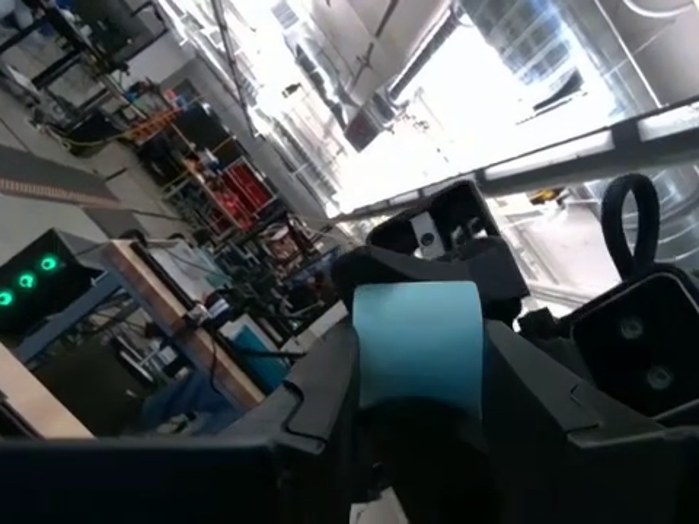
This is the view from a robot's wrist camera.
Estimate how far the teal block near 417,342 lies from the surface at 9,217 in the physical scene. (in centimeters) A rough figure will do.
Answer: 377 centimeters
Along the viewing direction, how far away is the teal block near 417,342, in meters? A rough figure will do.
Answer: 0.10 meters
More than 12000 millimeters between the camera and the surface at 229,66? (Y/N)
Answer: N
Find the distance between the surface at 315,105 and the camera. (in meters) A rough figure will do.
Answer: 5.34 meters
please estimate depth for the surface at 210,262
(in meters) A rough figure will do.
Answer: 2.44 meters
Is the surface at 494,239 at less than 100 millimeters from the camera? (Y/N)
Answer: N
